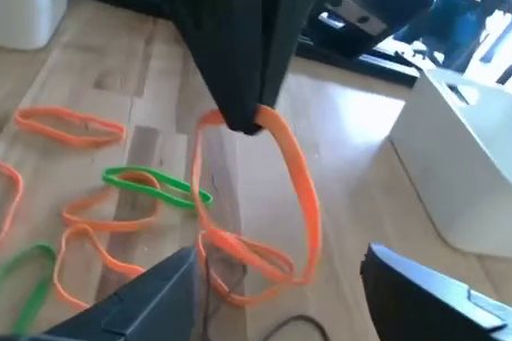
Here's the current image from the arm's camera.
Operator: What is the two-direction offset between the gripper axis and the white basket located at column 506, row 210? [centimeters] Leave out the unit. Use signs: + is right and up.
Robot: 18.9, -5.1
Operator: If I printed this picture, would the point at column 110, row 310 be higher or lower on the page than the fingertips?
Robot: lower
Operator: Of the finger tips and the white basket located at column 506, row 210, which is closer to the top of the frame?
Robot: the white basket located at column 506, row 210
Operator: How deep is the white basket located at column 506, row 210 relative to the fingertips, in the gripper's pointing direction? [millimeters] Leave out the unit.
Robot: 162
